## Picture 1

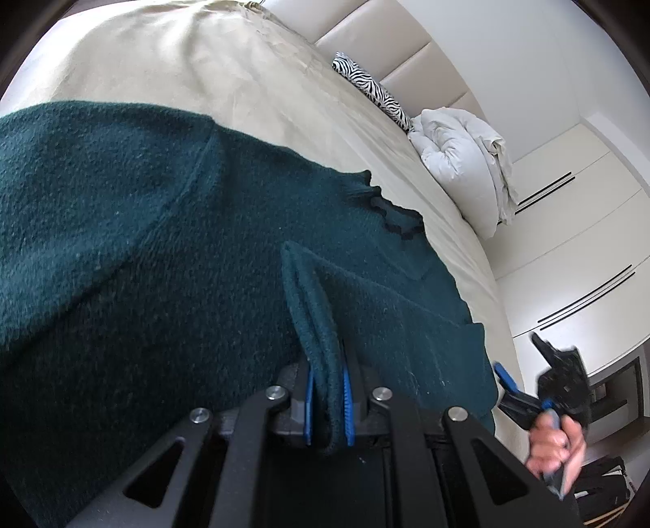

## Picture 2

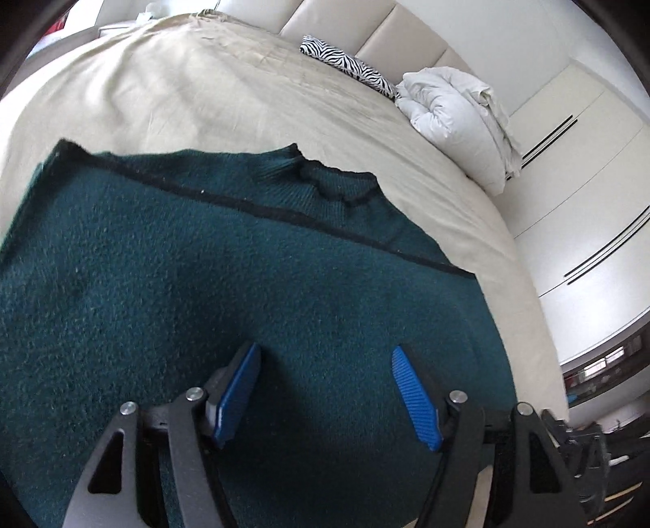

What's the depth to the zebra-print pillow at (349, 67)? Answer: 90.4 cm
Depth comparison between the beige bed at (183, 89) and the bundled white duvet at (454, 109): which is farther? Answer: The bundled white duvet
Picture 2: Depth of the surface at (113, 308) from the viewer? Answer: 8.1 cm
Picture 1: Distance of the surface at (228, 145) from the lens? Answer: 13.8 cm
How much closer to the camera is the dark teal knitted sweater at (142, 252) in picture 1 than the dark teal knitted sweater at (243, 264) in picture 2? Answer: 4.6 cm
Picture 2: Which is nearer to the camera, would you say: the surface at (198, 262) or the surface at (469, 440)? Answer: The surface at (469, 440)
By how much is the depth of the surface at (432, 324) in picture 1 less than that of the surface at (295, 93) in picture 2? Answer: 15.0 cm
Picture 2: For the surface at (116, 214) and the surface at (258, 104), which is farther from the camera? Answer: The surface at (258, 104)
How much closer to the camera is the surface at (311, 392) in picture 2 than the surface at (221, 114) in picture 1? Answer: 3.8 cm
